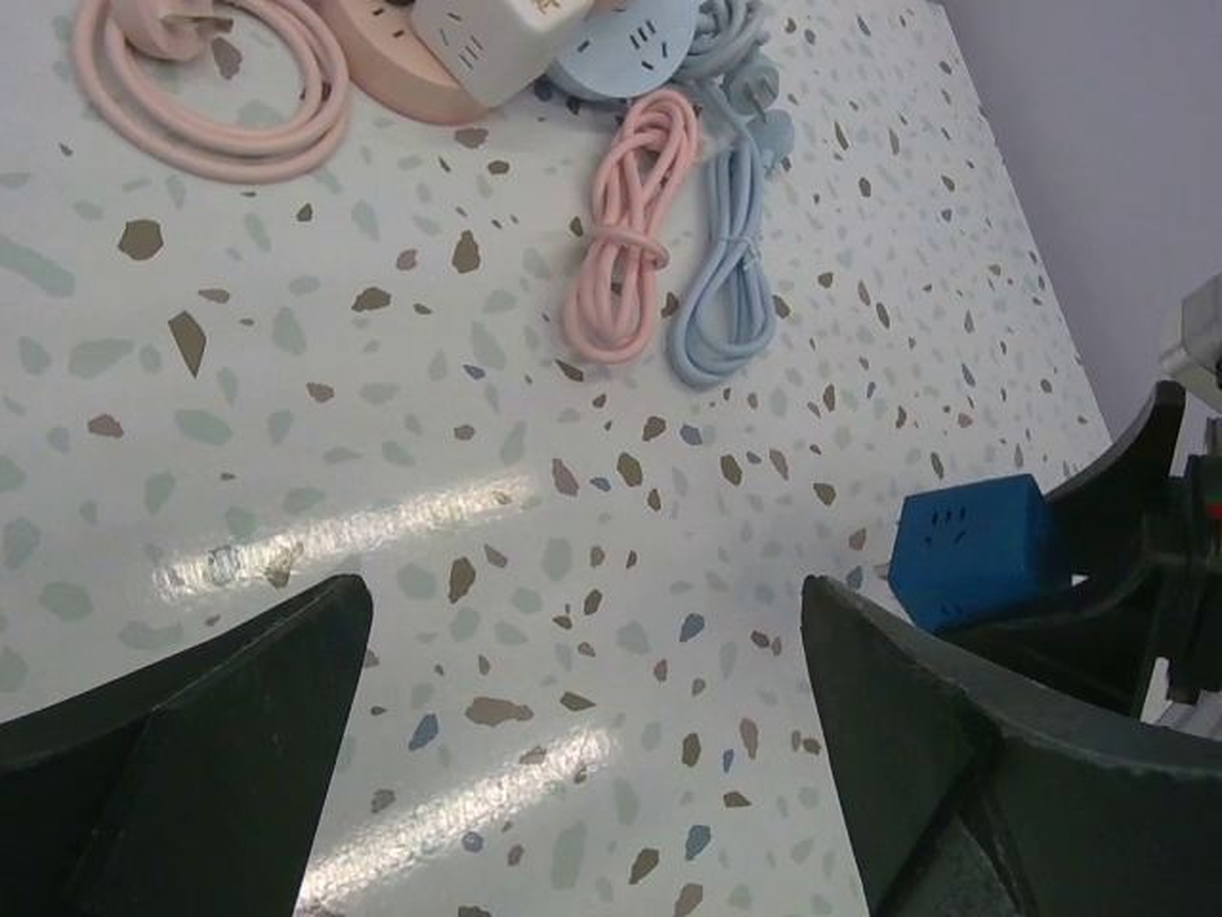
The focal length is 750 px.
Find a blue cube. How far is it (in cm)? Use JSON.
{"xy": [978, 553], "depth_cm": 31.2}
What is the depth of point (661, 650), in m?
0.38
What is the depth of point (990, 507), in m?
0.33
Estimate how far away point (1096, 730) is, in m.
0.07
